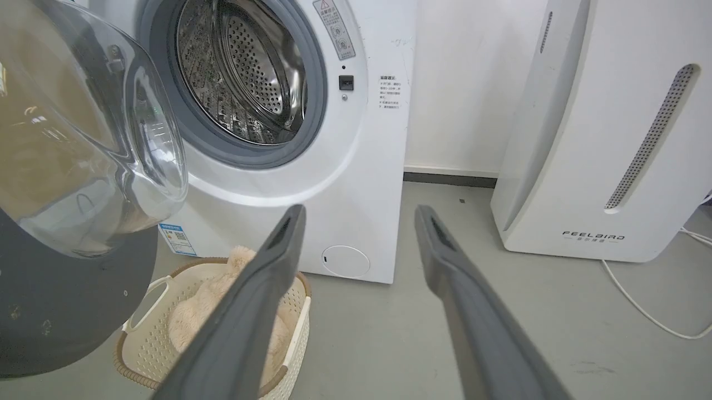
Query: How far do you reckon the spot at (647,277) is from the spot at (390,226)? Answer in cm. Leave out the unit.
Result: 69.0
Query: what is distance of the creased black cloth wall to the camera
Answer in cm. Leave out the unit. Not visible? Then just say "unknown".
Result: unknown
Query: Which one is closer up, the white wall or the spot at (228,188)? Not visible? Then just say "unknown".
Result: spot at (228,188)
